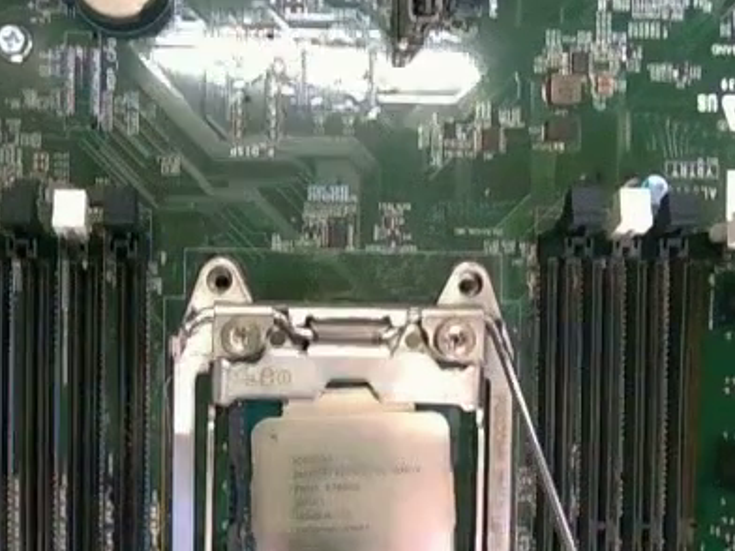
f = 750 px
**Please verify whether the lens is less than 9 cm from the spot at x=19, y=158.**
nope

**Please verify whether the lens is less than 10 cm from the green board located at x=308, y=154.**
nope

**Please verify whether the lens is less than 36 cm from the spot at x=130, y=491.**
yep

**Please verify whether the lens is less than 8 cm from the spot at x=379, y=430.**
nope

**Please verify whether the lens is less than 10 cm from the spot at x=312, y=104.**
nope

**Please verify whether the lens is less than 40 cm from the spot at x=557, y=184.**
yep

